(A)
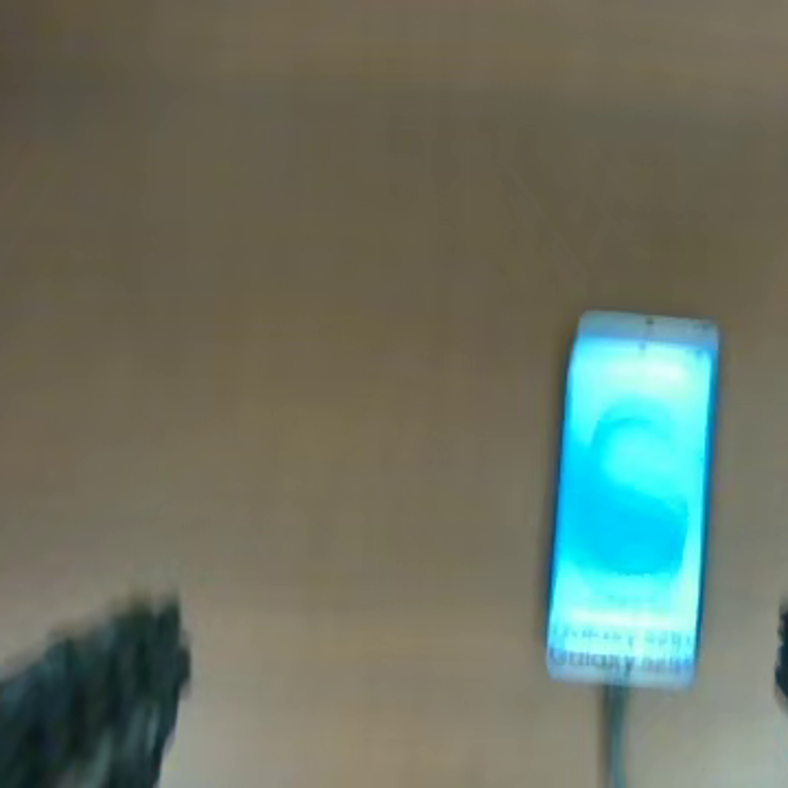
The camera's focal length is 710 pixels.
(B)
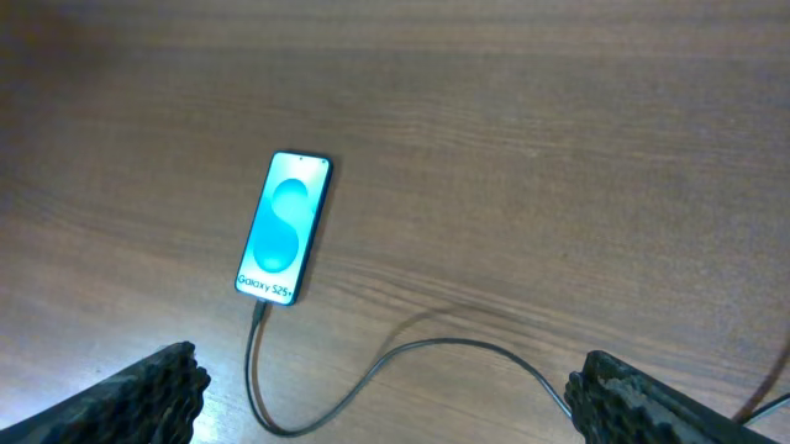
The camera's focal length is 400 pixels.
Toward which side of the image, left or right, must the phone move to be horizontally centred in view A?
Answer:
Left
